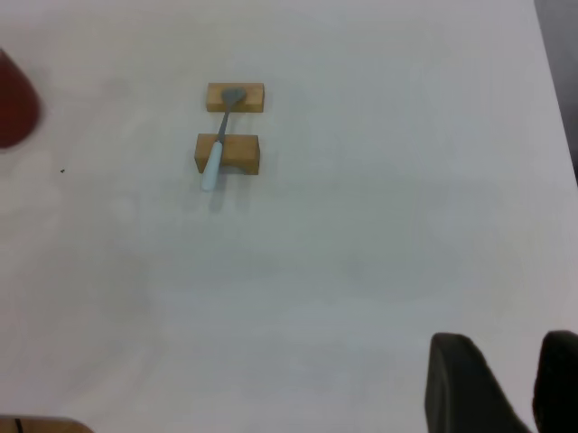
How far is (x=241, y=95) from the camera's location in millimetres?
591

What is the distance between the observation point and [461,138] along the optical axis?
572 millimetres

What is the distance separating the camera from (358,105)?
1.967ft

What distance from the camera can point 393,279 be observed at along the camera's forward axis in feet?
1.637

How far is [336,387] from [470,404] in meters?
0.378

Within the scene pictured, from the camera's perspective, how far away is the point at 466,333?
47.3 cm

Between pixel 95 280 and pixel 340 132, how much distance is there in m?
0.287

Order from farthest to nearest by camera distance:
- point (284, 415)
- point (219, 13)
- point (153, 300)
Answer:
point (219, 13), point (153, 300), point (284, 415)

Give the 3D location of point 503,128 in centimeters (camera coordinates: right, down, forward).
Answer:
(22.8, -9.7, 57.6)

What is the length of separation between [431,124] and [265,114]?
0.176 m

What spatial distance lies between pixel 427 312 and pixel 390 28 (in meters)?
0.353

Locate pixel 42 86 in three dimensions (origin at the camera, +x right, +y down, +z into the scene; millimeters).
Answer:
(-273, -153, 628)

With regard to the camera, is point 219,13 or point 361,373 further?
point 219,13

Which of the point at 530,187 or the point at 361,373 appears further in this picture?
the point at 530,187

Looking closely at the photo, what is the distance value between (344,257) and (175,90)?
0.903 feet

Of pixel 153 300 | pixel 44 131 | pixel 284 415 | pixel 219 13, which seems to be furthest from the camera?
pixel 219 13

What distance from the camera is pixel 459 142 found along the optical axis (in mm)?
570

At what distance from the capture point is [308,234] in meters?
0.524

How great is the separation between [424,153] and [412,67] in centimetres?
12.0

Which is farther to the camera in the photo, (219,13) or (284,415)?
(219,13)

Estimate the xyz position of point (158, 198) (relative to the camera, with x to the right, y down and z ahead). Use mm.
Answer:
(-126, -23, 550)

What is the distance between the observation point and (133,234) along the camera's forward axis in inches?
20.89

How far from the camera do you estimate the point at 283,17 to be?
0.670m
